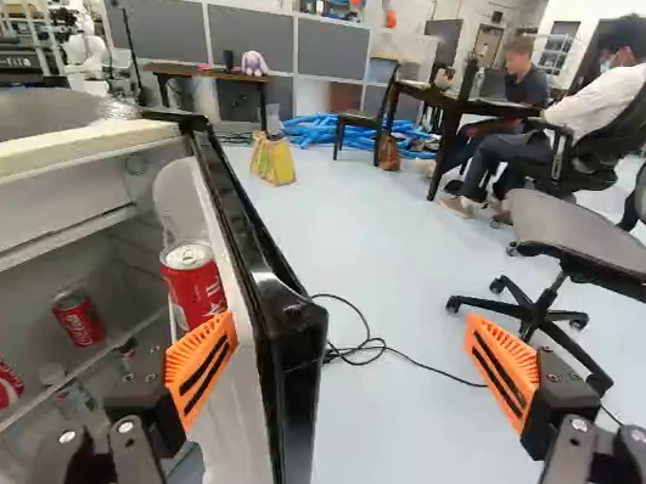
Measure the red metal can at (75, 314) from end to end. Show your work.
Real span ≈ 11.0 cm
Endpoints: (64, 292), (91, 344)
Span in the image = √((91 − 64)² + (344 − 292)²) = 59 px
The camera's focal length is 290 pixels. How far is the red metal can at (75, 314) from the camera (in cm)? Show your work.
Depth = focal length × real span / span in the image = 290 × 11.0 / 59 = 54.1 cm
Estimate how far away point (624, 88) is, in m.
1.304
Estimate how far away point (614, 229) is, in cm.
103.8
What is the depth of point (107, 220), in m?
0.492
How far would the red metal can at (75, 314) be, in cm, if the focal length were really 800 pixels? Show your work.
Depth = focal length × real span / span in the image = 800 × 11.0 / 59 = 149.2 cm
